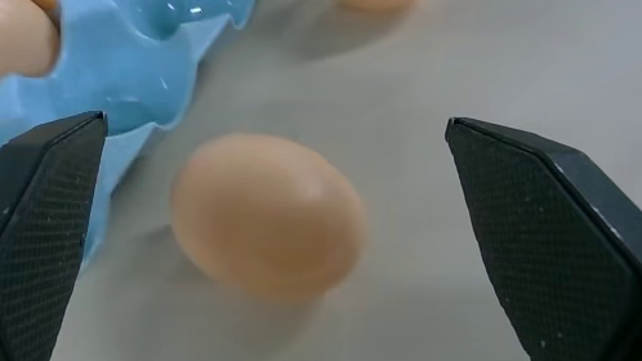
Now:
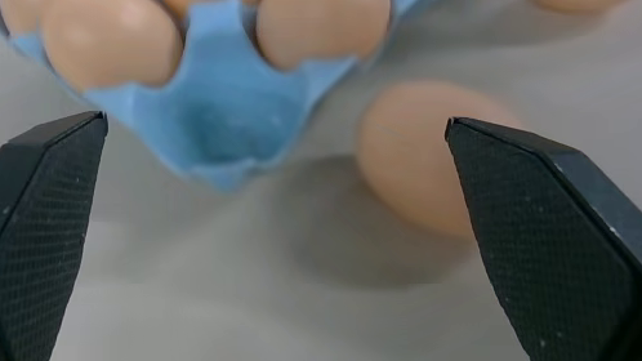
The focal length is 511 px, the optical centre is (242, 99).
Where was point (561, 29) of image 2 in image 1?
[376, 28]
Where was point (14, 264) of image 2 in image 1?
on the gripper
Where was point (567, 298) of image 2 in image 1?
on the gripper
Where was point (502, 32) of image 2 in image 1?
[322, 43]
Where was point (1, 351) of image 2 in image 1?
on the gripper
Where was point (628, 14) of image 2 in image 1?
[432, 3]
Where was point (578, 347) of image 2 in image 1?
on the gripper
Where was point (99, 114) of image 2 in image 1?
on the gripper
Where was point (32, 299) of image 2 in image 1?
on the gripper
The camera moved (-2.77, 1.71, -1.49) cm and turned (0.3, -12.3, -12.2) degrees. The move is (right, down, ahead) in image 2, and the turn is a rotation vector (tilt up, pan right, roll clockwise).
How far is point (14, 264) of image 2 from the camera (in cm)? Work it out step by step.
Same point in image 1: it moves with the camera, so can't triangulate
Estimated depth ≈ 6.3 cm
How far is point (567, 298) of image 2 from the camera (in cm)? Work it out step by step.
Same point in image 1: it moves with the camera, so can't triangulate
Estimated depth ≈ 6.6 cm
